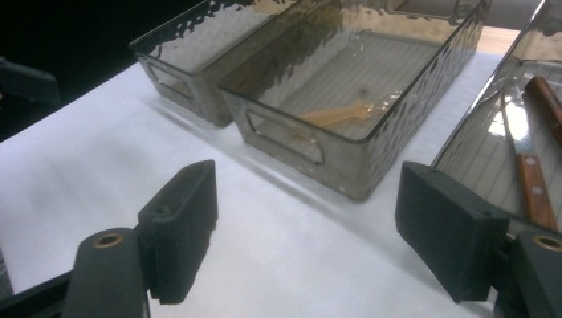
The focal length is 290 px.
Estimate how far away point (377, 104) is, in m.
0.312
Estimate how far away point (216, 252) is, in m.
0.239
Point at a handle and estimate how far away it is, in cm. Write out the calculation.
Location: (540, 212)
Endpoints: (523, 195), (546, 189)
Apparent size = sqrt((546 - 523)**2 + (195 - 189)**2) = 24 px
Real size ~ 1.6 cm
Depth = focal length * real size / apparent size = 290 * 1.6 / 24 = 19.3 cm
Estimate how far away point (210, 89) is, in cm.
30.2
